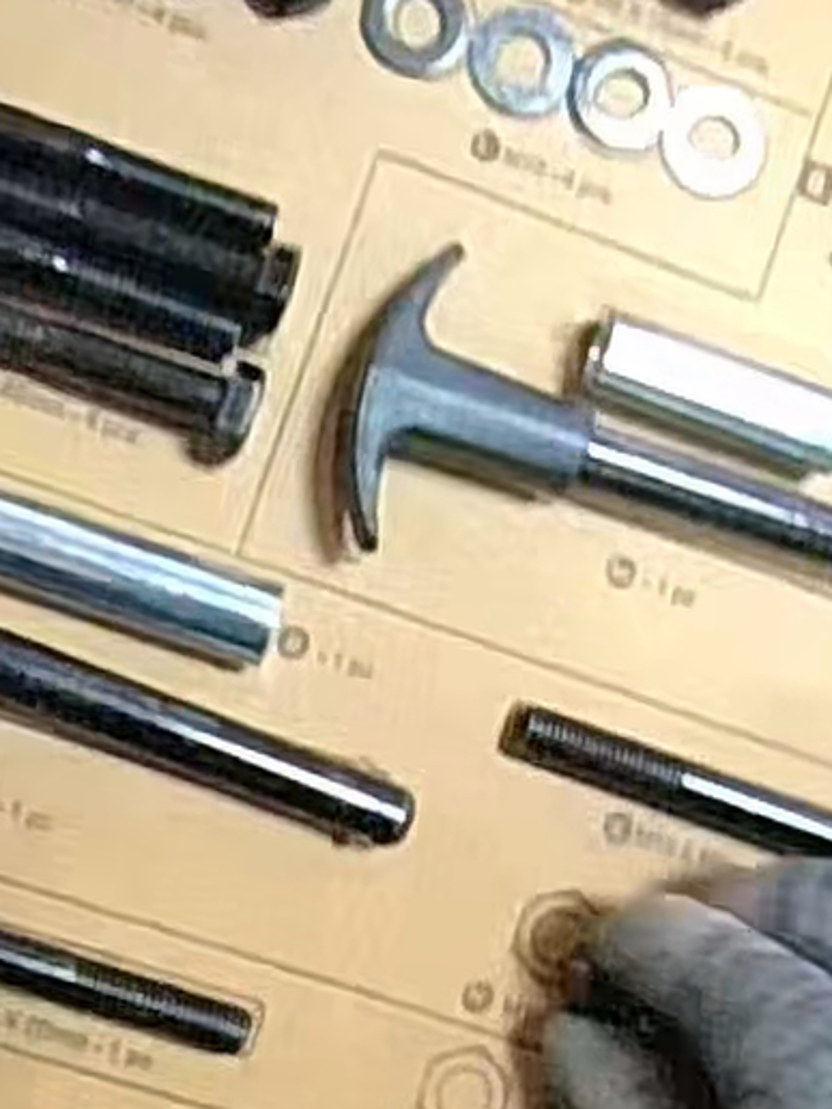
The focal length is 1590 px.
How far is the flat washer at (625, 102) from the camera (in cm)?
29.9
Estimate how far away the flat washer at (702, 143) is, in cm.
30.1
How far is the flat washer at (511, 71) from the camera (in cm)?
29.6
